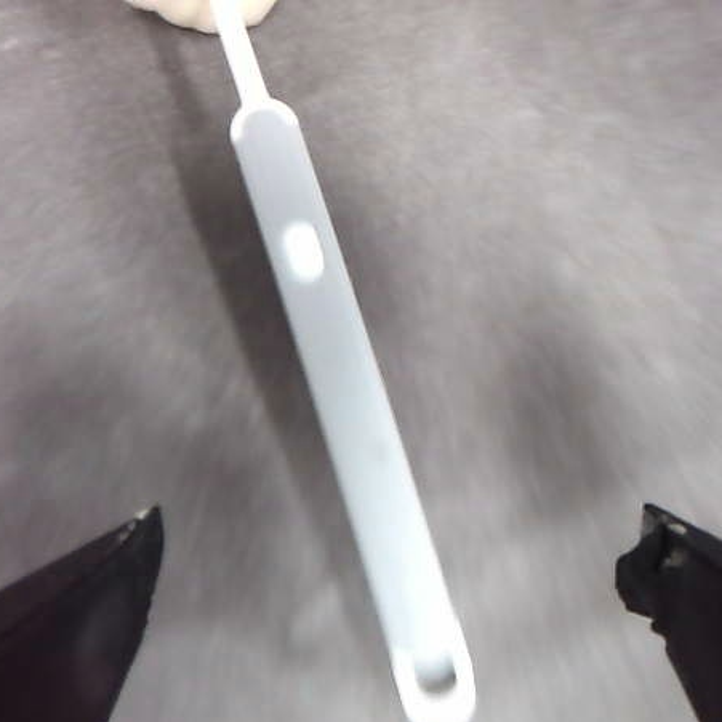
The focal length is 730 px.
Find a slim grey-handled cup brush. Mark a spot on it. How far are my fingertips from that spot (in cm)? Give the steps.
Where the fingertips would meet: at (401, 532), depth ≈ 13.3 cm
Slim grey-handled cup brush: at (340, 375), depth ≈ 19.4 cm
Forward = object depth - fingertip depth = 19.4 - 13.3 = 6.1 cm
Right of the fingertips ≈ -1.6 cm
Down from the fingertips ≈ -3.0 cm
Straight-line distance = sqrt(forward^2 + right^2 + down^2) = sqrt(6.1^2 + (-1.6)^2 + (-3.0)^2) = 7.0 cm
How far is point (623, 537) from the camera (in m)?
0.205
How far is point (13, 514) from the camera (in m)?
0.189
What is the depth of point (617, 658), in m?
0.197
